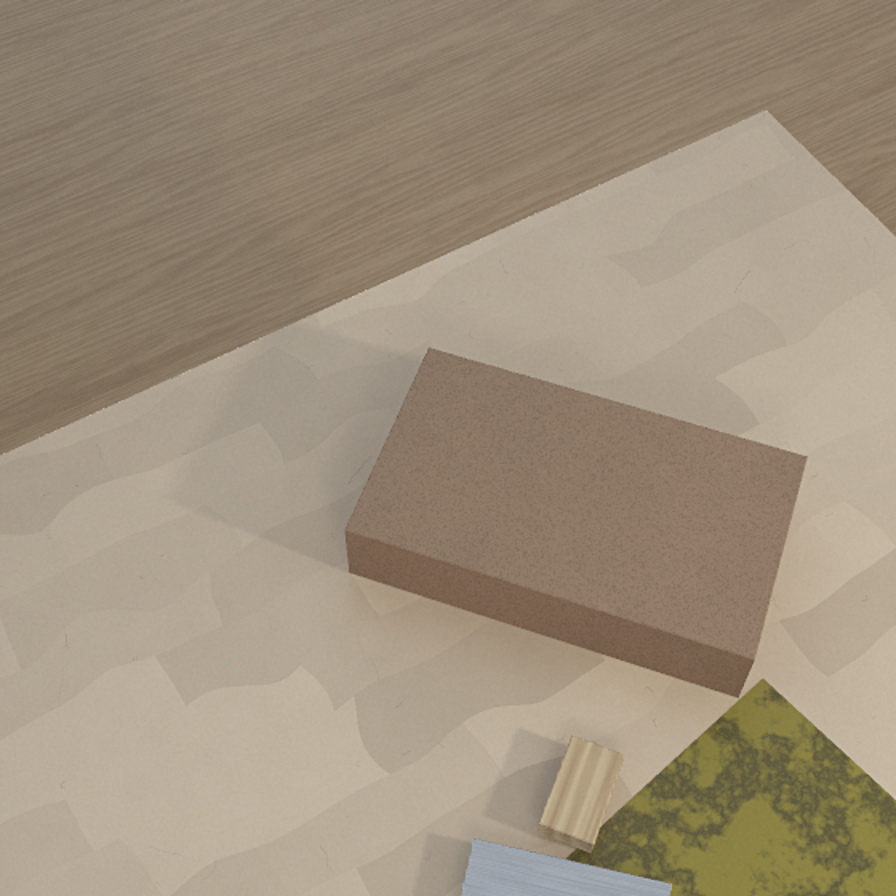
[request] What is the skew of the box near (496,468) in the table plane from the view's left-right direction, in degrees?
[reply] 20 deg.
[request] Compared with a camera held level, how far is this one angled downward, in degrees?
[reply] 56 deg.
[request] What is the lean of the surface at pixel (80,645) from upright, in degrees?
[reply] 90 deg.
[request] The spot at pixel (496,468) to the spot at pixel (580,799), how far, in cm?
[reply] 20.5cm.
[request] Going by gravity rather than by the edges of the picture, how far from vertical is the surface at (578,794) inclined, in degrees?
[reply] 90 deg.
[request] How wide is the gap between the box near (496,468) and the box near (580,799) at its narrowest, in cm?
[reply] 6.3cm.
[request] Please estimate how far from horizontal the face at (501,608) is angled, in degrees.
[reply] 90 deg.
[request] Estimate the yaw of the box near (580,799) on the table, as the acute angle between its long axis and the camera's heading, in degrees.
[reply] 21 deg.
